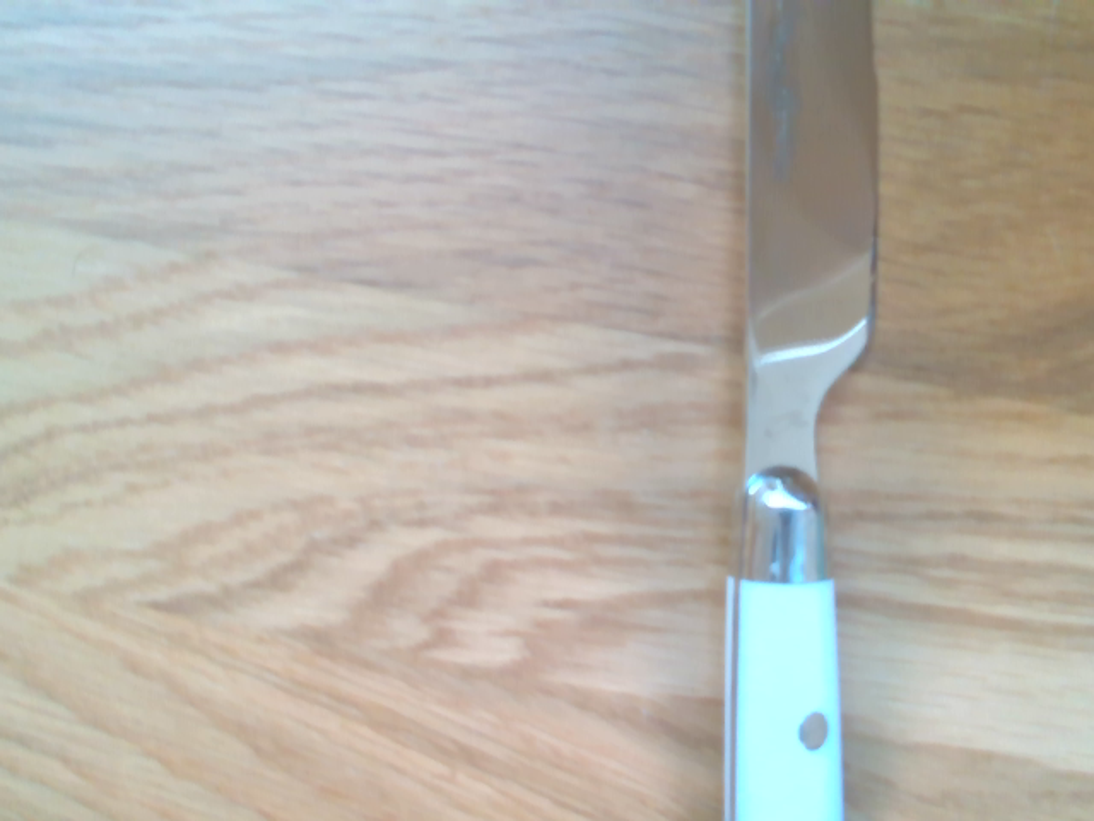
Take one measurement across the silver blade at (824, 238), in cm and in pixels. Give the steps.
Real size ≈ 1.6 cm
Edge pixels: (750, 238), (875, 239)
Size in the image = √((875 - 750)² + (239 - 238)²) = 125 px
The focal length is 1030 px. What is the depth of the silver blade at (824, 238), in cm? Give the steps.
Depth = focal length × real size / size in the image = 1030 × 1.6 / 125 = 13.2 cm
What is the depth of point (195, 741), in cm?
14.1
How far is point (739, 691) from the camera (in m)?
0.131
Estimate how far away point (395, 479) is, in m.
0.139
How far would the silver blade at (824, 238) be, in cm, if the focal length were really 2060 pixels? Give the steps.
Depth = focal length × real size / size in the image = 2060 × 1.6 / 125 = 26.4 cm
